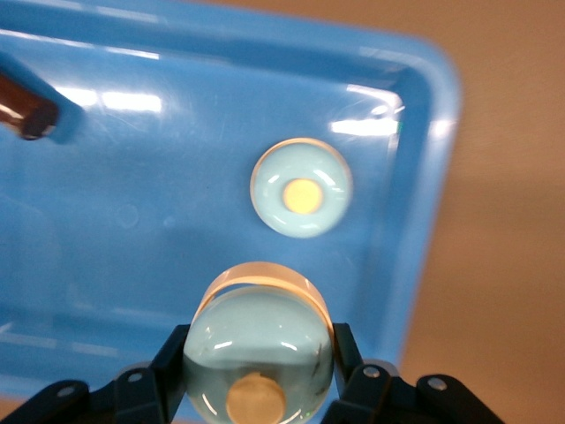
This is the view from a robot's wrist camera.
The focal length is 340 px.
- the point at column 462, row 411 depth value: 9.2 cm
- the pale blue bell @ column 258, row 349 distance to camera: 11.7 cm
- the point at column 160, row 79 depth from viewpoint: 21.8 cm
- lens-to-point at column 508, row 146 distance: 22.7 cm
